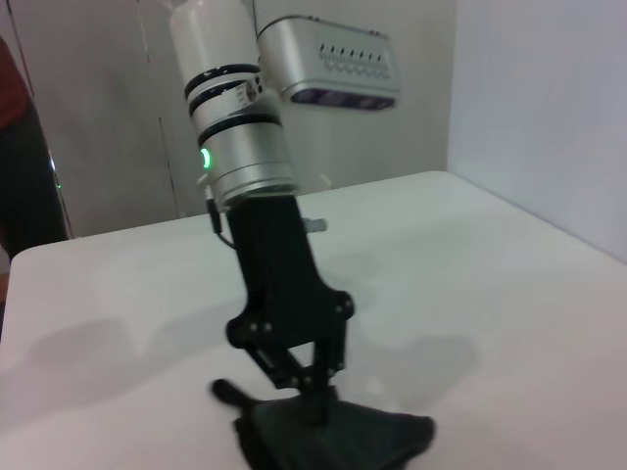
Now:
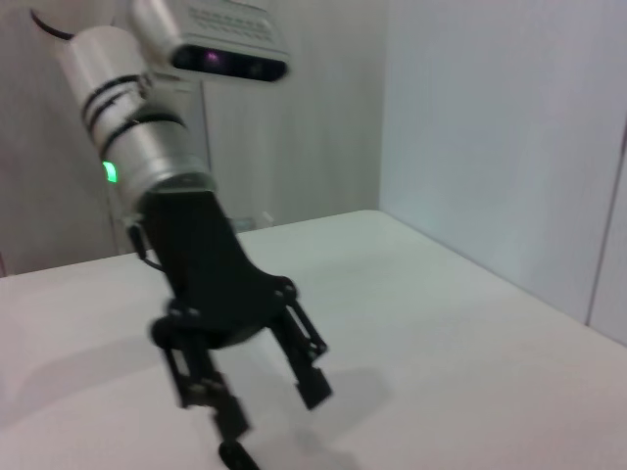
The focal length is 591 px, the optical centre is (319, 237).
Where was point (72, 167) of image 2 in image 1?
[134, 132]
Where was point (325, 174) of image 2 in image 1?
[387, 134]
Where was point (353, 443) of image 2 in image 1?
[438, 412]
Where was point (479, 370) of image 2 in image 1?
[568, 339]
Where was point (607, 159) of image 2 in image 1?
out of view
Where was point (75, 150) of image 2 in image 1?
[137, 114]
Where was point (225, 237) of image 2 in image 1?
moved
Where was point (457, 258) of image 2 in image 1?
[536, 220]
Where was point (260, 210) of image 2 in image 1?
[317, 172]
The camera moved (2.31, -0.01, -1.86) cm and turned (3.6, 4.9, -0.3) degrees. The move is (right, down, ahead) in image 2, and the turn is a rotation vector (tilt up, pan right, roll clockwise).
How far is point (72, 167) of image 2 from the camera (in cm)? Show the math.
Same point in image 1: (134, 132)
Lens distortion: small
Without the rotation = (134, 132) rotated by (-3.6, -4.9, 0.3) degrees = (79, 166)
Disparity in x = 79 - 72 = 7 px, too small to triangulate
Depth ~ 152.0 cm
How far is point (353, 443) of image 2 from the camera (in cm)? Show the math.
Same point in image 1: (438, 412)
Lens distortion: small
Without the rotation = (438, 412) rotated by (-3.6, -4.9, 0.3) degrees = (387, 451)
Disparity in x = 387 - 353 = 34 px
Pixels from centre = 387 - 319 = 68 px
Depth = (focal length * move right - pixels from centre * move ahead) / disparity = (591 * 2.31 - 68 * (-1.86)) / 34 = (1365.21 - (-126.48)) / 34 = 1491.69 / 34 = 43.9 cm
